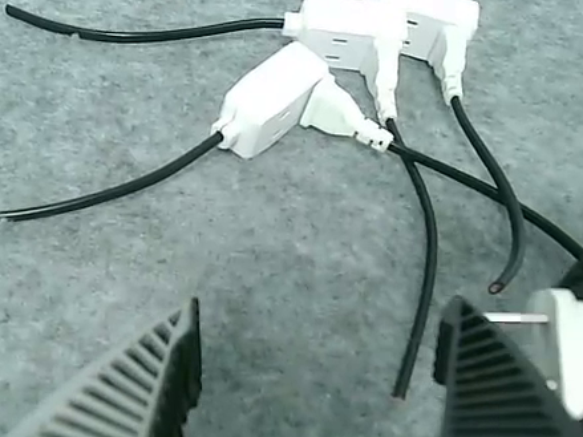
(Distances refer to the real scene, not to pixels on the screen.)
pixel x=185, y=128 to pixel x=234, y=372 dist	10.8 centimeters
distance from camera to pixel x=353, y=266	22.9 centimeters
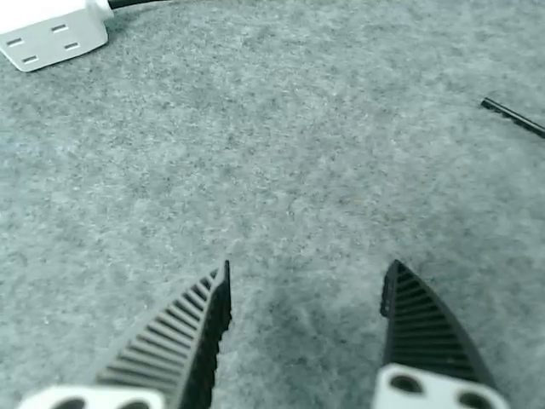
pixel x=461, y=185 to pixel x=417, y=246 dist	3.6 centimeters
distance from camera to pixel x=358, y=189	17.3 centimeters
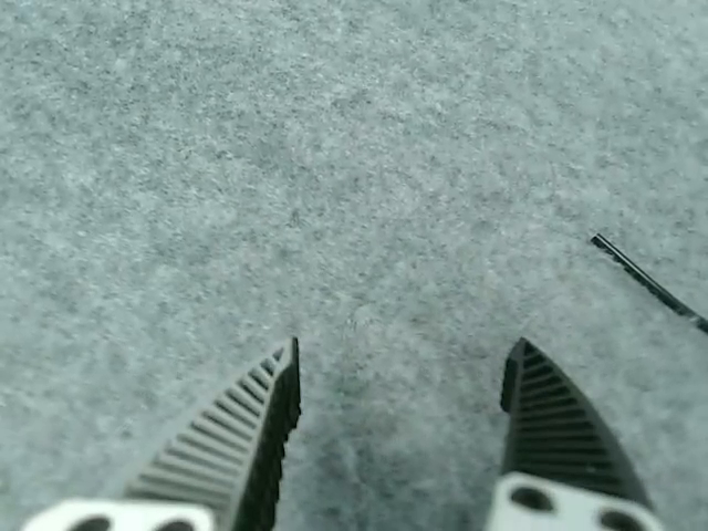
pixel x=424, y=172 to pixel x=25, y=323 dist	15.4 centimeters
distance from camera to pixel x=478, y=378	17.6 centimeters
